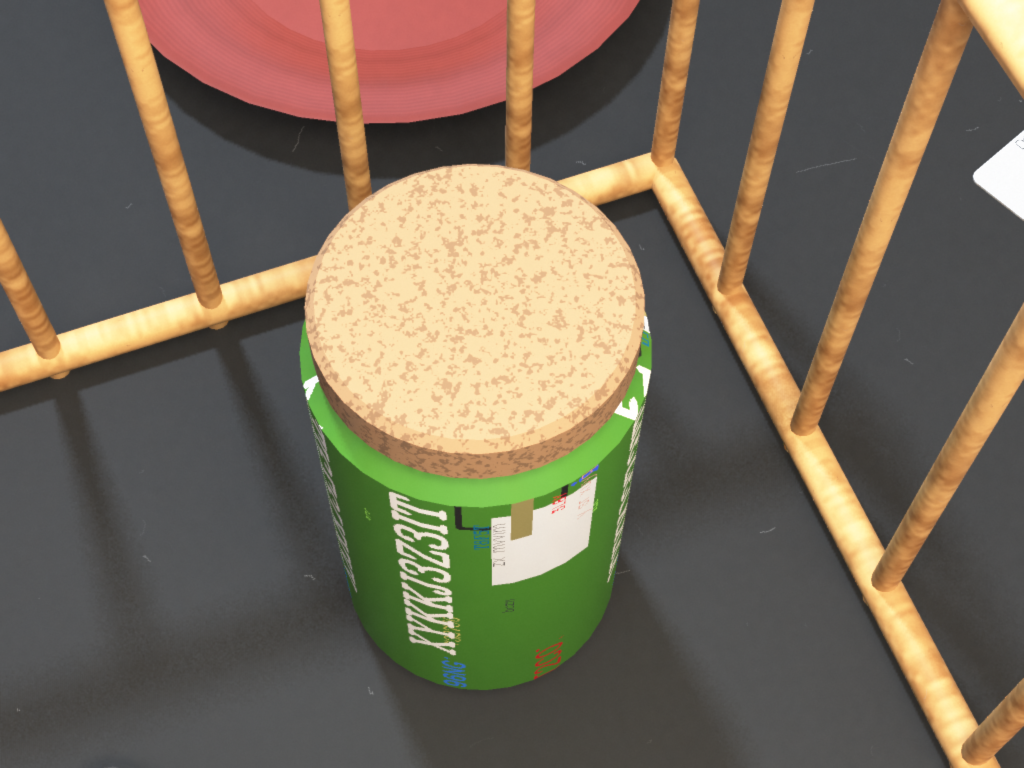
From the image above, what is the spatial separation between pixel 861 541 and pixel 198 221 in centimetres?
20.2

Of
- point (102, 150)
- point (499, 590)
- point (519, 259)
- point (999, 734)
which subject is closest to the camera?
point (519, 259)

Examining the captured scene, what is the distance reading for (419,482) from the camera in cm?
31.3

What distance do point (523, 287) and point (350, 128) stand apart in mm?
123

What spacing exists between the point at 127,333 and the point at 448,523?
177 mm

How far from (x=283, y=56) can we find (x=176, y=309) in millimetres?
102

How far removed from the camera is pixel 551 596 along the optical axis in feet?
1.21

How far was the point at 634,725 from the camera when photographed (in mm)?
418

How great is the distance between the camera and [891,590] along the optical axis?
42.3 centimetres

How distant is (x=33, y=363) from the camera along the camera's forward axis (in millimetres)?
456

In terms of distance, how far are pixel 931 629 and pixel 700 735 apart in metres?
0.07

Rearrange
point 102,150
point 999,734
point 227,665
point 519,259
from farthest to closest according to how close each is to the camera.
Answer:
point 102,150 → point 227,665 → point 999,734 → point 519,259

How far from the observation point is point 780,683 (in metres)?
0.42

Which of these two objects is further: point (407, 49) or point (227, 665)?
point (407, 49)

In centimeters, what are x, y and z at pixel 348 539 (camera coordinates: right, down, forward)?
(-3.8, 3.6, 36.7)

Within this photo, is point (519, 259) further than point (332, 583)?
No

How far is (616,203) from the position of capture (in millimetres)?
500

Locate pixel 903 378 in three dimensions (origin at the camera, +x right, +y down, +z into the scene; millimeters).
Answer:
(117, -2, 470)

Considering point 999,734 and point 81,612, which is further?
point 81,612

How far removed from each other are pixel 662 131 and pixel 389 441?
20.6 cm

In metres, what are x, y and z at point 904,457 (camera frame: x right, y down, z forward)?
(0.114, 0.021, 0.457)

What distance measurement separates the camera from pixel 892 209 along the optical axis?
349mm

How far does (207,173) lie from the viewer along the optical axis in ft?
1.65
